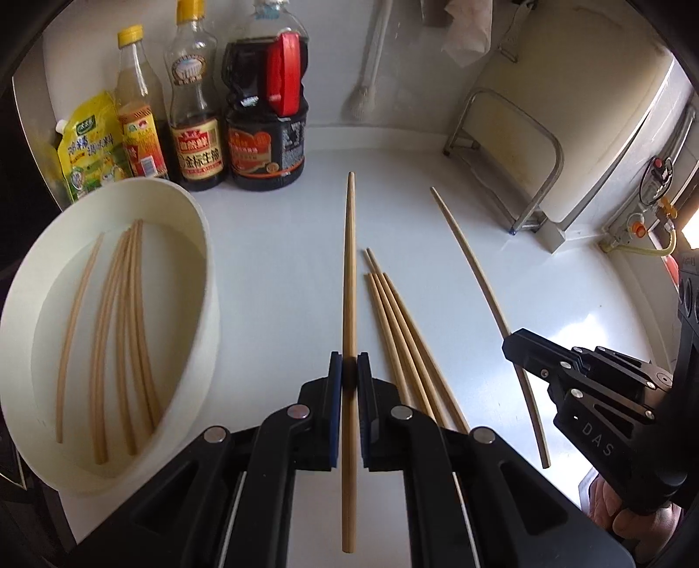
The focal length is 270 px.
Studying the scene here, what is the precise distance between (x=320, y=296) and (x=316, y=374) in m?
0.074

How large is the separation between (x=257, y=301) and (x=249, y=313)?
1.4 centimetres

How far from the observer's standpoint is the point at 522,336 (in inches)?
5.51

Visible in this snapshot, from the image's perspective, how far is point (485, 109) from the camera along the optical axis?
1.051 feet

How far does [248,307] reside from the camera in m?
0.230

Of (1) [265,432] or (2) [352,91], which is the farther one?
(2) [352,91]

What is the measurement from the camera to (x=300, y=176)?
13.24 inches

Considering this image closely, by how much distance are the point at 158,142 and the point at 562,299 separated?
58.7 cm

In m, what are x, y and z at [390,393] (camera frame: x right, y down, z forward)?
(0.015, 0.036, 0.091)

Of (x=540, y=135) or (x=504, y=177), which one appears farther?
(x=504, y=177)

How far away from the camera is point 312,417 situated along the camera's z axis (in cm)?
7.7

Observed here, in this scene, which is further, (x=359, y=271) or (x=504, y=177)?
(x=504, y=177)

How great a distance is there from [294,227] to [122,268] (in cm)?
19.6

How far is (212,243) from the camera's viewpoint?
0.260m

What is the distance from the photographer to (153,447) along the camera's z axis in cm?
9.4

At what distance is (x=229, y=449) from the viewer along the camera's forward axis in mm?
61

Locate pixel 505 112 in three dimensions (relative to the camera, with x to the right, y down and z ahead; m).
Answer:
(0.239, -0.275, 0.285)

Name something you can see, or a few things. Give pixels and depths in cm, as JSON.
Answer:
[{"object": "white counter", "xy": [271, 271], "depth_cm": 25.4}]
